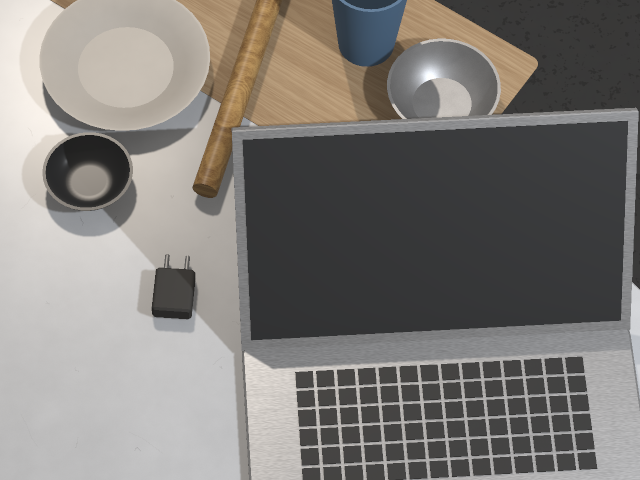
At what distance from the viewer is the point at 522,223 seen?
217.9 centimetres

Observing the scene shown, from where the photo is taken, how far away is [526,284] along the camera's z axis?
2207 millimetres

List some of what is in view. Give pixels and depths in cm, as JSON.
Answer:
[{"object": "plug", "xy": [173, 291], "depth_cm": 223.9}]

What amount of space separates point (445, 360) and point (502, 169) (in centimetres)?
19.0

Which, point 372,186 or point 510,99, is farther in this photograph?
point 510,99

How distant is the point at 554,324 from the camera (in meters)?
2.23

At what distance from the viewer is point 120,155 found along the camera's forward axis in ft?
7.58

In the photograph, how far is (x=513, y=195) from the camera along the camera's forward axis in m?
2.17

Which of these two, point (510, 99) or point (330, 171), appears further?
point (510, 99)

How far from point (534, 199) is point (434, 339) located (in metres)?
0.17

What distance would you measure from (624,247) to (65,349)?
20.40 inches

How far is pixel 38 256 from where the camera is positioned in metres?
2.28

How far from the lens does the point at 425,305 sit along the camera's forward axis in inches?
87.03

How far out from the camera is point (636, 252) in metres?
3.22

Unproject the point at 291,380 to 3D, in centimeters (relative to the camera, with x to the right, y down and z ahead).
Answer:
(-2.6, 12.7, 220.6)

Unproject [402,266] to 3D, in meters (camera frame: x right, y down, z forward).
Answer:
(0.074, 0.024, 2.191)

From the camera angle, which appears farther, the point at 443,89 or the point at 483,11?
the point at 483,11

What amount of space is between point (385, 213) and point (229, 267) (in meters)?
0.19
